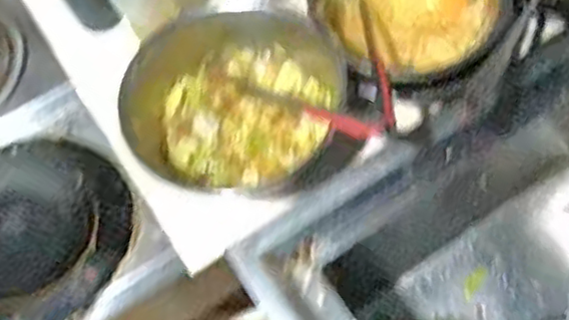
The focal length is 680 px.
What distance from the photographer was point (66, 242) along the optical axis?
3.061ft

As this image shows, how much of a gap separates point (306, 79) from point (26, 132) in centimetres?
42.5

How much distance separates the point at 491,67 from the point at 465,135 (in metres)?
0.084

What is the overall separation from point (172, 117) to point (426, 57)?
0.318m

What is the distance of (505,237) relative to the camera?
3.167 ft

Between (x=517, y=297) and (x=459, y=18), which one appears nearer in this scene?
(x=459, y=18)

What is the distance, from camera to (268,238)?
29.78 inches

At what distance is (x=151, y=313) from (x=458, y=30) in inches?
24.44

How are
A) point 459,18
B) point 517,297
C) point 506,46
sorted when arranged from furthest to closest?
point 517,297 → point 459,18 → point 506,46

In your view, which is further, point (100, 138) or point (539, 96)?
point (100, 138)

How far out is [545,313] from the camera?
92.2 cm

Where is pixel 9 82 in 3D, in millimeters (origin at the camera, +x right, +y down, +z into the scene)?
(-387, -110, 1035)

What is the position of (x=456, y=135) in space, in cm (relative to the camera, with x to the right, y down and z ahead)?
(19.9, -2.8, 76.2)

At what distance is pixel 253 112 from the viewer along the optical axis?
84.0 centimetres

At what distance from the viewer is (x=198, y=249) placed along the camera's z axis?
2.580 feet

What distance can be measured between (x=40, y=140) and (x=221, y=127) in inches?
12.42

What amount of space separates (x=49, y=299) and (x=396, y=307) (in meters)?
0.455

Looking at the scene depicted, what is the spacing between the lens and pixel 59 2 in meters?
0.990

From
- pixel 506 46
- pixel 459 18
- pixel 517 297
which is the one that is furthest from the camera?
pixel 517 297

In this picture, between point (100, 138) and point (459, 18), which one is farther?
point (100, 138)

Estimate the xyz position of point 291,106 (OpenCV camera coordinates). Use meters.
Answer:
(0.010, -0.065, 0.835)

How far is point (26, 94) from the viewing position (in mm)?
1028

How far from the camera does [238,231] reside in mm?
777
